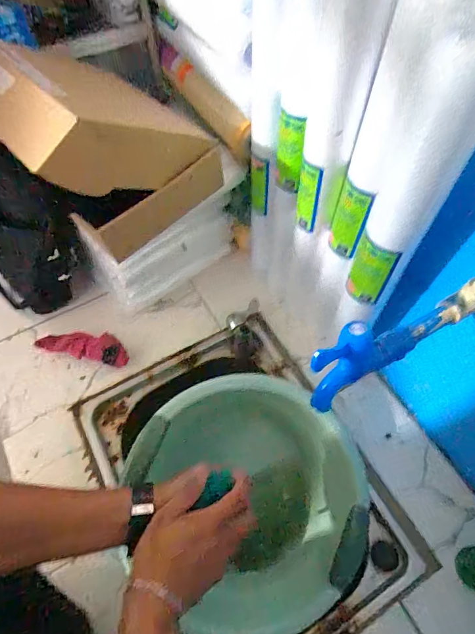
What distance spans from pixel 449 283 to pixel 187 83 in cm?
53.8

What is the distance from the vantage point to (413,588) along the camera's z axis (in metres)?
0.503

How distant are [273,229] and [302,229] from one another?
16.9 centimetres

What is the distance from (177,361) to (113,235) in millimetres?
269

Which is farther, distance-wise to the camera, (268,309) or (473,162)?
(268,309)

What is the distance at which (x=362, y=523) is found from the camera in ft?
1.879

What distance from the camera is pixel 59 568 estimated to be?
525 millimetres

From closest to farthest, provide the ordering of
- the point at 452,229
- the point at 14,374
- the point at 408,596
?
the point at 452,229
the point at 408,596
the point at 14,374

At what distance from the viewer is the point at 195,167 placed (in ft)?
1.696

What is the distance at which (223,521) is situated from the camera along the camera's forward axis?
1.297 feet

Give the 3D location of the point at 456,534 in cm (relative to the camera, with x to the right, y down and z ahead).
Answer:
(31.6, 31.4, 52.7)

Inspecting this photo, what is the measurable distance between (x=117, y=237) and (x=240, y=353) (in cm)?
30.2

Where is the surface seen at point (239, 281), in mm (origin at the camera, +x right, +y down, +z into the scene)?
(6, -73, 794)

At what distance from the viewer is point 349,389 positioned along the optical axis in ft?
2.119

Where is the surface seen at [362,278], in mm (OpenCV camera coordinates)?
(155, -47, 462)

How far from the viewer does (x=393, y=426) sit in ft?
2.027

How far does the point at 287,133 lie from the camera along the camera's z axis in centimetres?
48.5

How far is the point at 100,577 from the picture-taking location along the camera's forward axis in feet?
1.735

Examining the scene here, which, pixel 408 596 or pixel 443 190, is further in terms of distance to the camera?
pixel 408 596

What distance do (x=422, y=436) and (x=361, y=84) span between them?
519mm

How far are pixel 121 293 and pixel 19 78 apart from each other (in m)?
0.323

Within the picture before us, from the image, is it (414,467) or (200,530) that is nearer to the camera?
(200,530)

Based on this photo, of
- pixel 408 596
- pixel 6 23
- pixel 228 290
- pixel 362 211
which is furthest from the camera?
pixel 228 290
